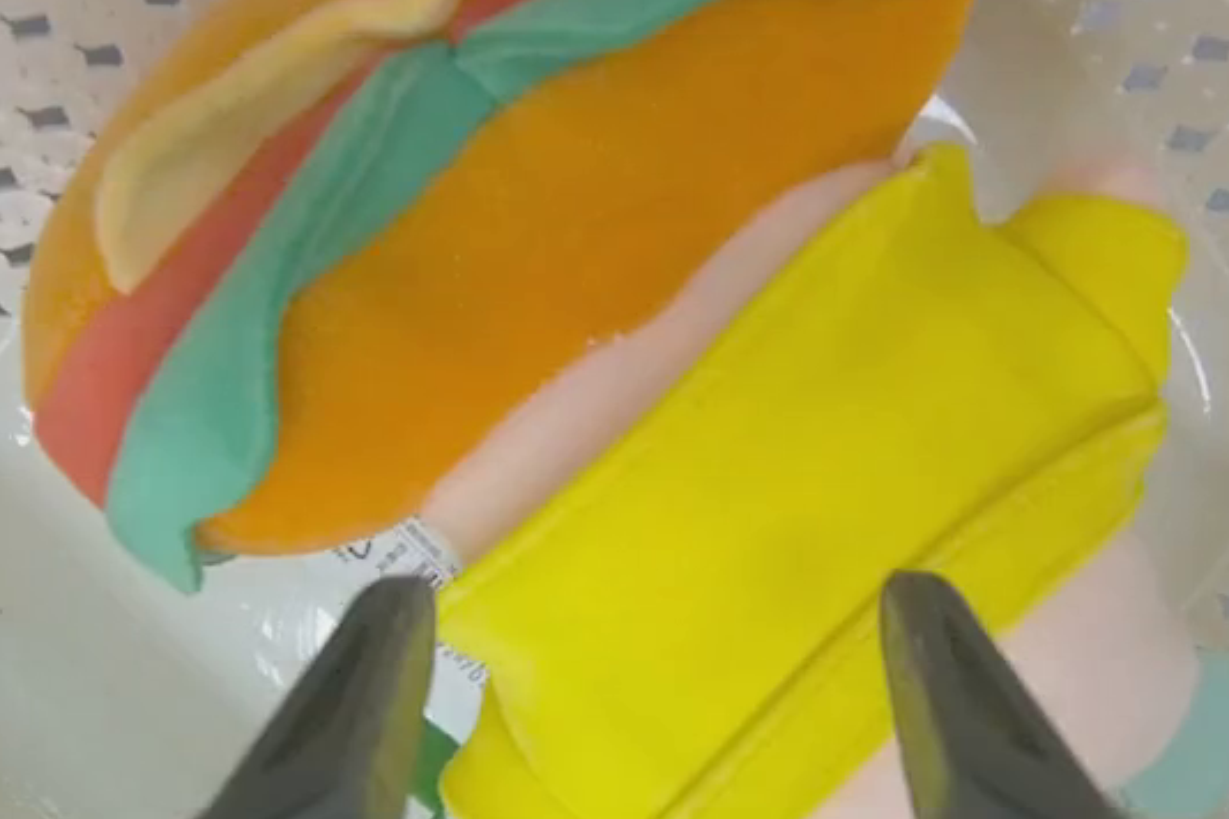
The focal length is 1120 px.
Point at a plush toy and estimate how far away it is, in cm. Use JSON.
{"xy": [502, 272], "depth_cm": 12.1}
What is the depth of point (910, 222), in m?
0.129
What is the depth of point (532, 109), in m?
0.119
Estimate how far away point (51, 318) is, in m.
0.128
